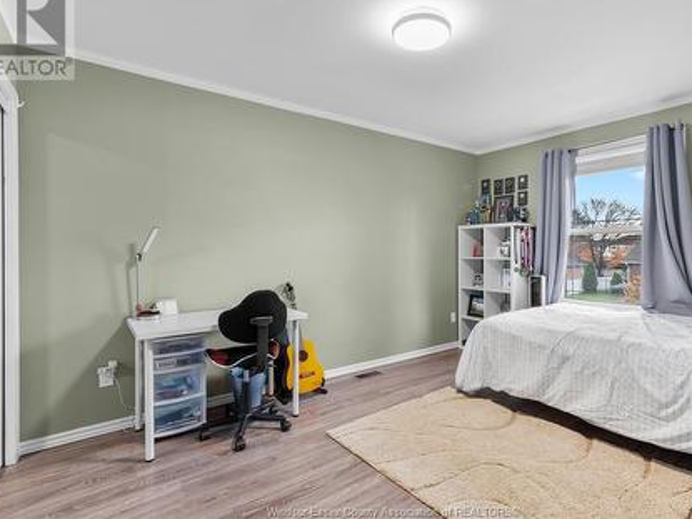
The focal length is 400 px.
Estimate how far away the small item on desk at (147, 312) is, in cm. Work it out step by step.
Opposite edges: (135, 314), (159, 313)
Physical size: about 15.6 cm
Apparent size = sqrt((159 - 135)^2 + (314 - 313)^2) = 24 px
Distance = focal length * physical size / apparent size = 400 * 15.6 / 24 = 260.0 cm
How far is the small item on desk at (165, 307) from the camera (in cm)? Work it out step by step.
Opposite edges: (154, 306), (178, 306)
Physical size: about 16.3 cm
Apparent size = 178 - 154 = 24 px
Distance = focal length * physical size / apparent size = 400 * 16.3 / 24 = 271.7 cm
